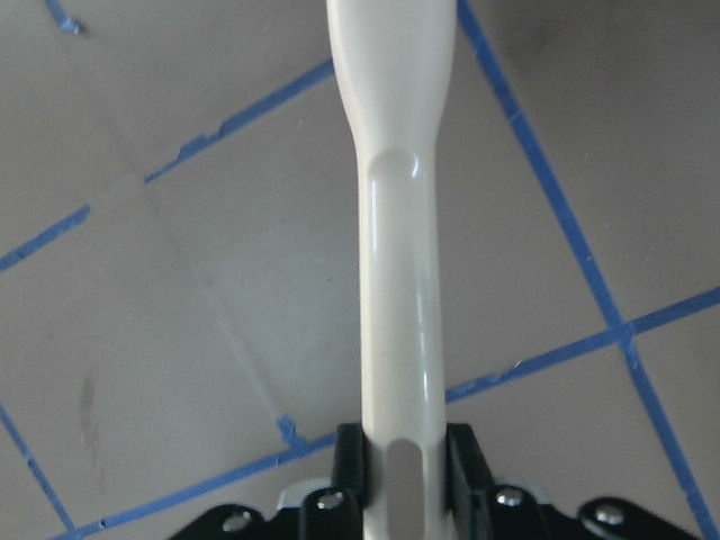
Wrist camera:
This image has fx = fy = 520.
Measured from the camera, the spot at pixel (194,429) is 41.5 cm away.
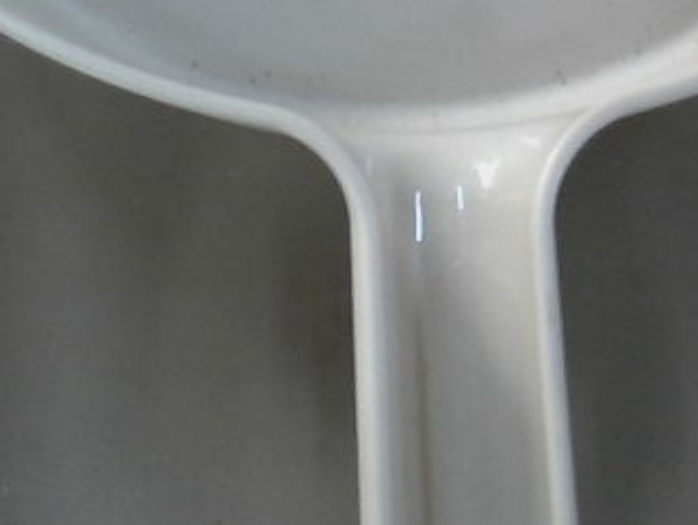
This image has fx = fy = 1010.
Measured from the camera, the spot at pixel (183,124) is 21.8 cm away.
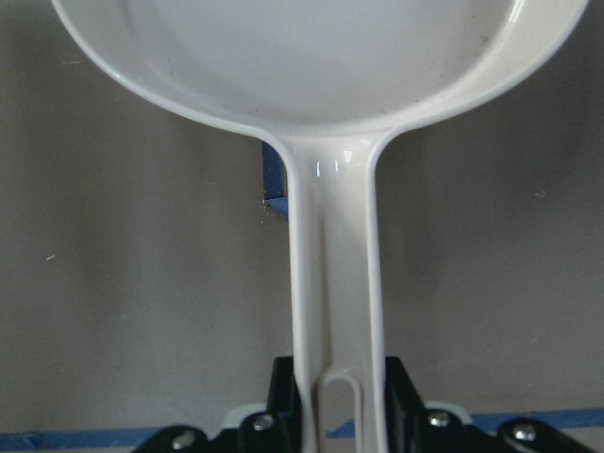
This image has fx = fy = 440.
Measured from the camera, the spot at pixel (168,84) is 21.9 cm away.
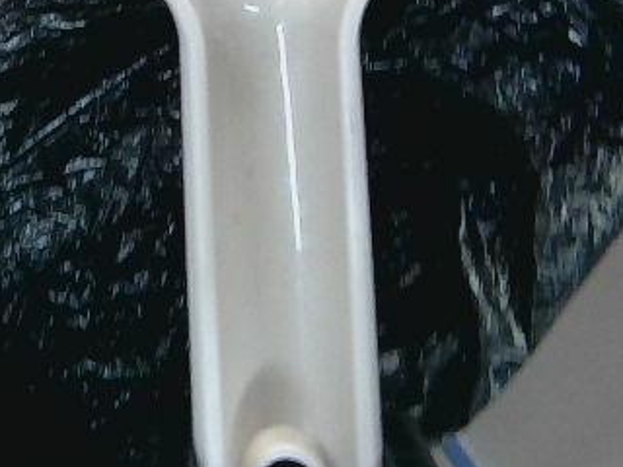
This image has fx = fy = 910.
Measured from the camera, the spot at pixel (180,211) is 37.9 cm away.
